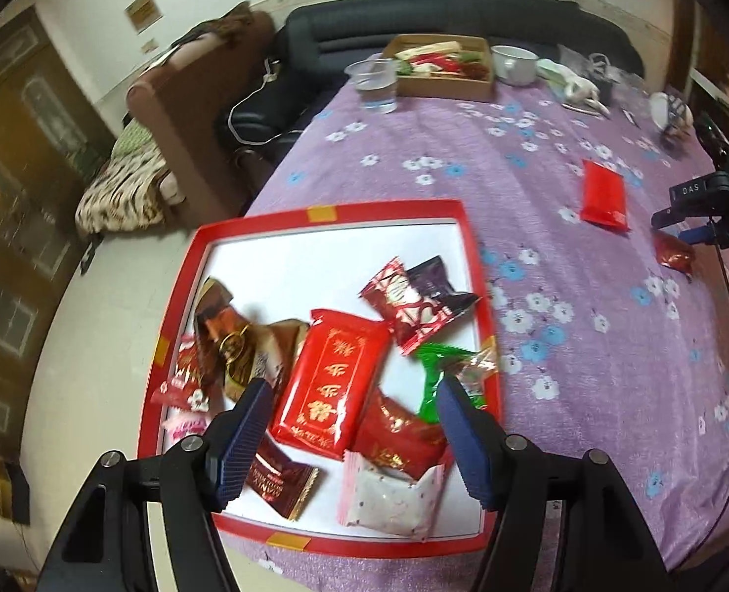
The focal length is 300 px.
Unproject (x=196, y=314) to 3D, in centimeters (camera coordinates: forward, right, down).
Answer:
(18.5, -11.3, 1.2)

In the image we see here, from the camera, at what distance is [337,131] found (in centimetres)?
38.0

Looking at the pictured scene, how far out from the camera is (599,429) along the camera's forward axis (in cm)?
16.3

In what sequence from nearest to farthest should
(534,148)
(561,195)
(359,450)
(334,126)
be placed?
(359,450), (561,195), (534,148), (334,126)

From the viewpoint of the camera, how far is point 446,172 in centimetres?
31.2

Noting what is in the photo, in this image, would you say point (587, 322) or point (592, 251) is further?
point (592, 251)

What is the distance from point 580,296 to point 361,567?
27.2 centimetres

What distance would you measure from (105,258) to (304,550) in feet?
8.332

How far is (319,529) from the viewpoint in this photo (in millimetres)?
160

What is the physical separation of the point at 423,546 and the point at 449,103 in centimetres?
52.2

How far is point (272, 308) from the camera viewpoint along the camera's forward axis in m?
0.252

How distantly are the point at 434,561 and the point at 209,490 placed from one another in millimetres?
174

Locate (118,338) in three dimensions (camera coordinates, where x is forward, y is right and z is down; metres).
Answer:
(1.274, -1.355, 0.227)

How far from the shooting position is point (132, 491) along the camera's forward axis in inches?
2.02

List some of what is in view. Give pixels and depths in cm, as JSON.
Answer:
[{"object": "large red pack", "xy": [327, 379], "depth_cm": 19.4}, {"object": "red tray", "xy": [460, 216], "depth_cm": 24.9}]

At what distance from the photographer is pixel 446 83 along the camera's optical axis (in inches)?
14.83

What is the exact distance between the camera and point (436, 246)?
258 millimetres

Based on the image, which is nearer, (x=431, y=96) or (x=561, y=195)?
(x=561, y=195)
